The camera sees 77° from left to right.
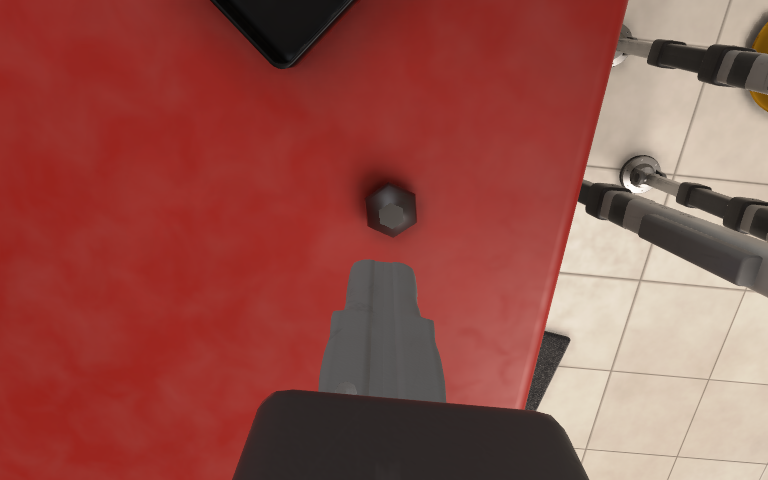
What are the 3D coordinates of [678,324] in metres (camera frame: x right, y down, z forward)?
(0.844, 0.242, 1.376)

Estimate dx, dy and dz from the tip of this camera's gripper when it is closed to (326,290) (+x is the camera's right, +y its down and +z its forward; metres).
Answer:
(-0.046, 0.026, 0.225)

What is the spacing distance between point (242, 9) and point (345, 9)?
0.076 metres

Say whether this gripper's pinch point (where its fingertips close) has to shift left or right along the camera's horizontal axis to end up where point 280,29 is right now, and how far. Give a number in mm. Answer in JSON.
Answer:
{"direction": "left", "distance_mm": 68}

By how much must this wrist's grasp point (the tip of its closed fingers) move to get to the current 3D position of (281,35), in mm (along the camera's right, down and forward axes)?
(-68, -152, 154)

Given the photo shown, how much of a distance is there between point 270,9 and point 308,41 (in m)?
0.047

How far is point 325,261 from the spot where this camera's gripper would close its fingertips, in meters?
0.220

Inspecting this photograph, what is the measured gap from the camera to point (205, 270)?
0.387 m

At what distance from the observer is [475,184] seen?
36.1 centimetres

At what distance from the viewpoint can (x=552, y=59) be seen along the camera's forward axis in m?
0.330

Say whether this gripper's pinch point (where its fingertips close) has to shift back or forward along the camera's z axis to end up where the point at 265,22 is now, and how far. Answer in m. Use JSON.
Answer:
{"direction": "forward", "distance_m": 0.151}

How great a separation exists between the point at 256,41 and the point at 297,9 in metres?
0.042

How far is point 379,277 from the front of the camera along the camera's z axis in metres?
0.152

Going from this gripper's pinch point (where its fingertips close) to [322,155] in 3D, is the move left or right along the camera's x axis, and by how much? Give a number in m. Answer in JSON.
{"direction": "left", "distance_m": 0.044}

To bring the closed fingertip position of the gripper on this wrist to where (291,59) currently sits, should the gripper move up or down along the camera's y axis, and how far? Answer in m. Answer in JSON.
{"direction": "up", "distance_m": 0.127}

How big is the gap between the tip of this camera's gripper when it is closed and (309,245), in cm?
21.9

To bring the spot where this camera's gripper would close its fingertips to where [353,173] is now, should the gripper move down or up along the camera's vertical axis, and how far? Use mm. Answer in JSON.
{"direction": "up", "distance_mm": 65}

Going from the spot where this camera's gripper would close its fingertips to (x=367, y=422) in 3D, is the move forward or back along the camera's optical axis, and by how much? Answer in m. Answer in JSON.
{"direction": "back", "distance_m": 0.123}

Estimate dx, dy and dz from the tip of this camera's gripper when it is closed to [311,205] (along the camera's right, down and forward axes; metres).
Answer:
(-0.054, -0.041, 0.199)

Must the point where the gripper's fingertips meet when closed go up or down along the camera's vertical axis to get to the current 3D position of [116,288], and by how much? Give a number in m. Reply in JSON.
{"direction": "down", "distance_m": 0.025}
